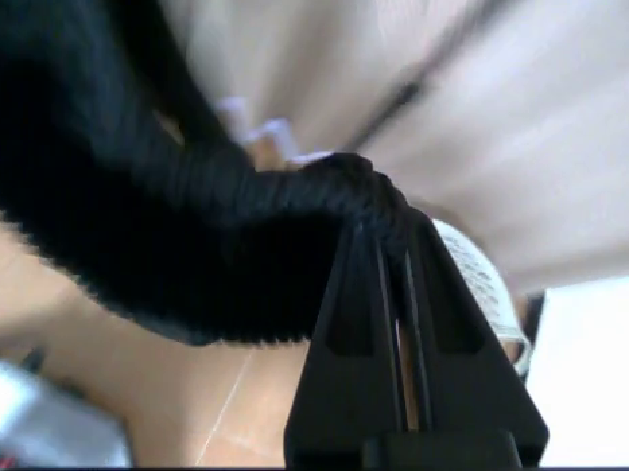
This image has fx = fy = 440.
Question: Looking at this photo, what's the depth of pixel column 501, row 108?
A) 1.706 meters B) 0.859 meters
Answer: B

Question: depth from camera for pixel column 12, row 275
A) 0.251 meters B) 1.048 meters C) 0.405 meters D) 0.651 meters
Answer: B

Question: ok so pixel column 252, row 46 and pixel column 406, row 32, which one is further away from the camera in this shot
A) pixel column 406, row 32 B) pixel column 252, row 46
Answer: B

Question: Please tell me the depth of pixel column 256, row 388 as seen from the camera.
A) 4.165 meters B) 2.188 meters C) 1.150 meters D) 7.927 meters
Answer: C

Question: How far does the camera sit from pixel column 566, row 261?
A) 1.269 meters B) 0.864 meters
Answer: A

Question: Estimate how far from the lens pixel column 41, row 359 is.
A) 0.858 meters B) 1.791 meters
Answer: A

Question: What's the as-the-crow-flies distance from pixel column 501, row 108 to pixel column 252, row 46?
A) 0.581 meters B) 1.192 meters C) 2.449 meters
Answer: A

